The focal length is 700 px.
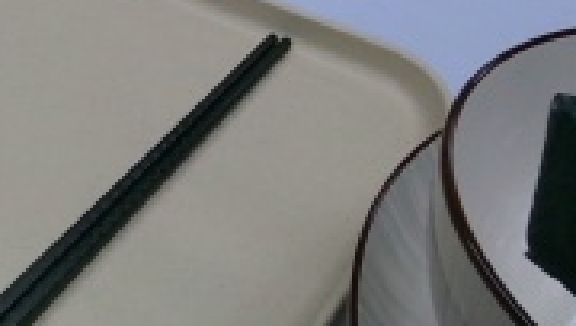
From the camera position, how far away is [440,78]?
24.3 cm

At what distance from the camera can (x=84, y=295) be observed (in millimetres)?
178

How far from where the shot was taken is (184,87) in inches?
9.53

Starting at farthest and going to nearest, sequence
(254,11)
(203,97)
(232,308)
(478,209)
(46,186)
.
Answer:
(254,11), (203,97), (46,186), (232,308), (478,209)

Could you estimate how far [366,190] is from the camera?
215 millimetres

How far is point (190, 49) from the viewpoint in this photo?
259 mm

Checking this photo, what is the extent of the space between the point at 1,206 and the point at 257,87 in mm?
96

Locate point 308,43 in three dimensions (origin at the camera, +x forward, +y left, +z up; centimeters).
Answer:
(26.4, -0.7, 4.5)

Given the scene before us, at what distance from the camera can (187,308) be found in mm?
179

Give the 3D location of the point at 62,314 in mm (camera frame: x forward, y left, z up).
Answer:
(174, 57, -38)

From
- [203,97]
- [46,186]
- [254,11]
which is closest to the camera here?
[46,186]

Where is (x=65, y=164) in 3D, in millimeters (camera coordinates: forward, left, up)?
(211, 69, -1)

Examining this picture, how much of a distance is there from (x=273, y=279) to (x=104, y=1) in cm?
15.2

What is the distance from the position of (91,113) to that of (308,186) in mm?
77

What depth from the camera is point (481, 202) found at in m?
0.151

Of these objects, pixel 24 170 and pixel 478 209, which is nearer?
pixel 478 209

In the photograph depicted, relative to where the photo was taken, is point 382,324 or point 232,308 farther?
point 232,308

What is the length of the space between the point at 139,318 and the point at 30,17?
149 millimetres

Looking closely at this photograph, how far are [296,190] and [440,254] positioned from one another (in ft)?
0.288

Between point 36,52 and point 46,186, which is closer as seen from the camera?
point 46,186

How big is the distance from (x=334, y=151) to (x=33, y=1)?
145mm

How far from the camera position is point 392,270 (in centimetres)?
16.3

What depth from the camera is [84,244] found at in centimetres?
18.8
